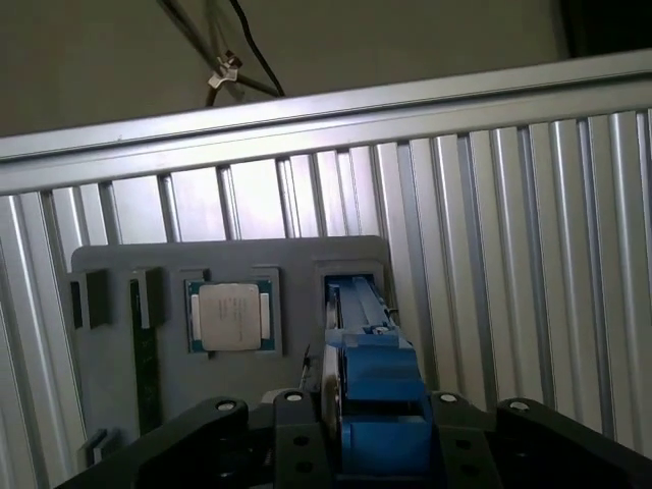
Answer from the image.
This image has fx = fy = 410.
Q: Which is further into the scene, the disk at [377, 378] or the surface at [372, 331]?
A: surface at [372, 331]
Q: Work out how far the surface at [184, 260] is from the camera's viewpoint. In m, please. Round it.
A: 0.26
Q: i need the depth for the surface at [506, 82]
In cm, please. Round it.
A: 27
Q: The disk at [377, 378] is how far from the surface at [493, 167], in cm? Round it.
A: 21
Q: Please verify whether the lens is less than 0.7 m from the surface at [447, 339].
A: Yep.
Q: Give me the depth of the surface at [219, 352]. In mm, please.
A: 261
